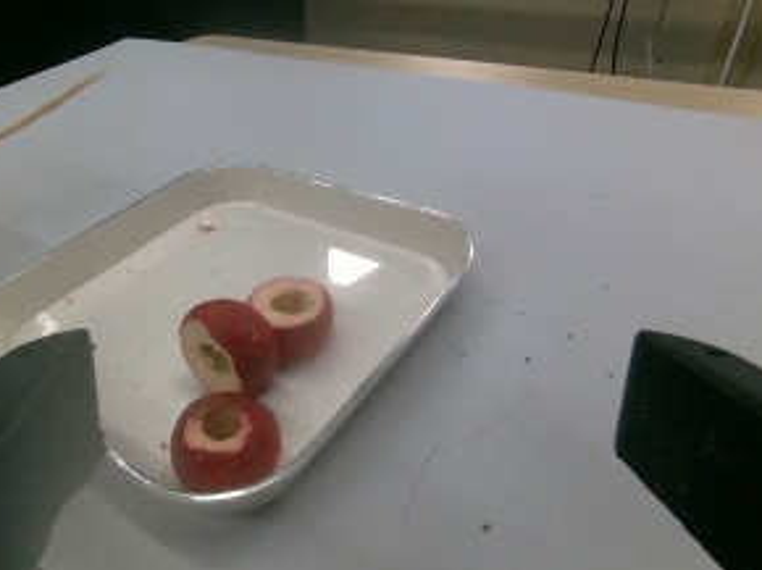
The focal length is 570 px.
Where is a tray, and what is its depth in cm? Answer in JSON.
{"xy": [245, 224], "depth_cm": 26.6}
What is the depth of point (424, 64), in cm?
48.9
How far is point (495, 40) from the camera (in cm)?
135.9
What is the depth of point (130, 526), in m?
0.156
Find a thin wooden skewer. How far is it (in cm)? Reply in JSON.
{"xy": [67, 95], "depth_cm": 45.6}
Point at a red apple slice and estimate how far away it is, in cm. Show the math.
Position in the image: (224, 445)
Edge pixels: (172, 442), (279, 442)
Span in the image = 279 - 172 = 107 px
Actual span ≈ 2.8 cm
Depth = focal length × actual span / span in the image = 570 × 2.8 / 107 = 14.9 cm
